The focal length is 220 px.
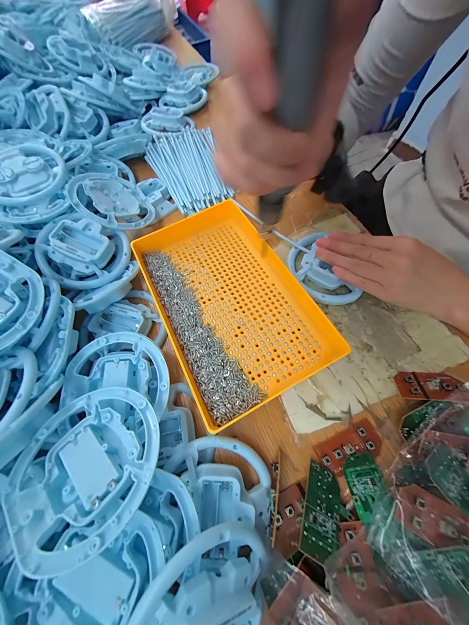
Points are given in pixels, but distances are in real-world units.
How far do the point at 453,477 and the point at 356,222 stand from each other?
29.5 centimetres

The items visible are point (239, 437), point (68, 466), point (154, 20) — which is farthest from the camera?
point (154, 20)

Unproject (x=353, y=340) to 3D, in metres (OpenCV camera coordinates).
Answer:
(0.133, 0.031, 0.246)

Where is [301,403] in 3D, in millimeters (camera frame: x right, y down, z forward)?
(67, 91, 220)

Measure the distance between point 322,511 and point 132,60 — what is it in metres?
0.925

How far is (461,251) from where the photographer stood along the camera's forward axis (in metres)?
0.252

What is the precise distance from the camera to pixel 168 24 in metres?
0.678

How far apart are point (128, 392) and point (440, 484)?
0.845 ft

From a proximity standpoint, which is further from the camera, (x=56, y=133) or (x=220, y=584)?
(x=56, y=133)

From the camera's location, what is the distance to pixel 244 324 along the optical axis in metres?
0.251

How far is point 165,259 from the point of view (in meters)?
0.296

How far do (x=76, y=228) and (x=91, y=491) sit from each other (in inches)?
10.72

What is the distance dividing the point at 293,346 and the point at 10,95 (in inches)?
24.16

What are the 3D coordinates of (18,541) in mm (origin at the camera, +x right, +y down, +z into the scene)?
(-131, 139, 133)

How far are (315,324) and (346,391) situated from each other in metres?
0.074

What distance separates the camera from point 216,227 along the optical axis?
1.034 ft

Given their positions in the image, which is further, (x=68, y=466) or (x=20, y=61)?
(x=20, y=61)

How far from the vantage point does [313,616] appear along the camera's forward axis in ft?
0.460

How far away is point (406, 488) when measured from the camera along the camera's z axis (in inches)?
6.53

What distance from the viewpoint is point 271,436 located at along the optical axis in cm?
21.4

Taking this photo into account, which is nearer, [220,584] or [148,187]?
[220,584]

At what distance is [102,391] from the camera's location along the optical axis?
7.61 inches

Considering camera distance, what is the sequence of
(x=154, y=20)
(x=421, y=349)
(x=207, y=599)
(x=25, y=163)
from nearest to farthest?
1. (x=207, y=599)
2. (x=421, y=349)
3. (x=25, y=163)
4. (x=154, y=20)
